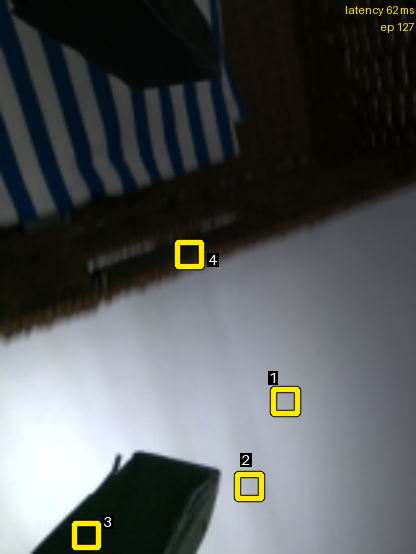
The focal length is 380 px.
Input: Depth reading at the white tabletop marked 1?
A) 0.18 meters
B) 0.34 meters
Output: B) 0.34 meters
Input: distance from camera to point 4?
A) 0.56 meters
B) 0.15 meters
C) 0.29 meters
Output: B) 0.15 meters
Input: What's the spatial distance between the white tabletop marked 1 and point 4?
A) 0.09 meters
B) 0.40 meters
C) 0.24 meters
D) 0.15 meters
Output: C) 0.24 meters
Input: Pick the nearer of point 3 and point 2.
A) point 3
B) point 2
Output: A) point 3
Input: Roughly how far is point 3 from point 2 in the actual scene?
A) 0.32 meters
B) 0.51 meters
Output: A) 0.32 meters
